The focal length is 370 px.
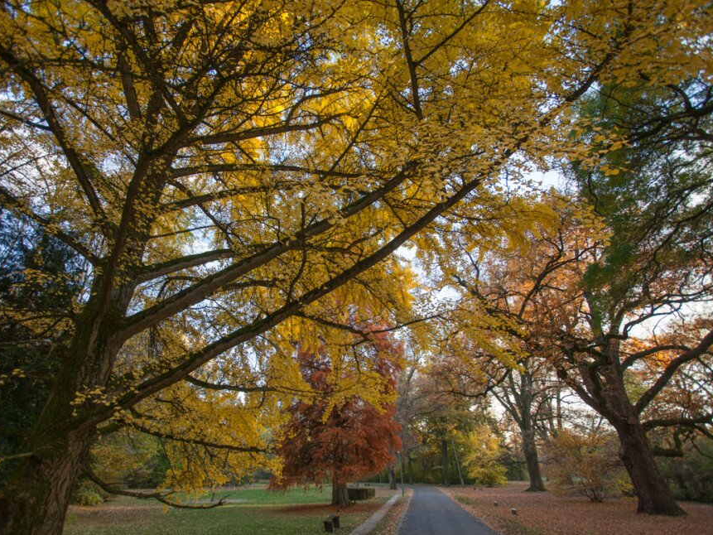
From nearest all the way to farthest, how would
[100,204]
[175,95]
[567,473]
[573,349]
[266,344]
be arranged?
[175,95] → [100,204] → [266,344] → [573,349] → [567,473]

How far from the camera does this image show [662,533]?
8.33 m

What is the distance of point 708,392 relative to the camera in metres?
11.9

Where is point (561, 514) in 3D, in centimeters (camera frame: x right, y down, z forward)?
(664, 807, 1247)

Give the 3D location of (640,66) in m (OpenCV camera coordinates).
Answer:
(2.19, -1.55, 2.98)

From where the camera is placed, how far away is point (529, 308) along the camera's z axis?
10398mm

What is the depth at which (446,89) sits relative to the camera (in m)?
4.02

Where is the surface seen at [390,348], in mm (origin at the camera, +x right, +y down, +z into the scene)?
(673, 1644, 7610)

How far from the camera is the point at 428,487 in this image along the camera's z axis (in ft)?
115

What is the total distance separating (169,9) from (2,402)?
295 inches

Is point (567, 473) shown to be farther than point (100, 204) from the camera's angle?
Yes

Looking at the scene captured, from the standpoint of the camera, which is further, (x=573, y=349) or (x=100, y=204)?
(x=573, y=349)

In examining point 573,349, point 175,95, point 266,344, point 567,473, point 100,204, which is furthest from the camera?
point 567,473

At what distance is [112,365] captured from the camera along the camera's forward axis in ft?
13.1

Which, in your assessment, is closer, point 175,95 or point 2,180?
point 175,95

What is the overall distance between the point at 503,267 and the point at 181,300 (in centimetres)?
1052

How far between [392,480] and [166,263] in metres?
35.0

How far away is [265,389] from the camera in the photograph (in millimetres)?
4458

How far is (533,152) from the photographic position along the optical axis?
9.89ft

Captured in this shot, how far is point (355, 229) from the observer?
4.95 metres

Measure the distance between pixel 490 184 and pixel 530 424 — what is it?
25484mm

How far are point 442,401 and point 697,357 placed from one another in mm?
19219

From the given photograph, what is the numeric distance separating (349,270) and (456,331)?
74.2 inches
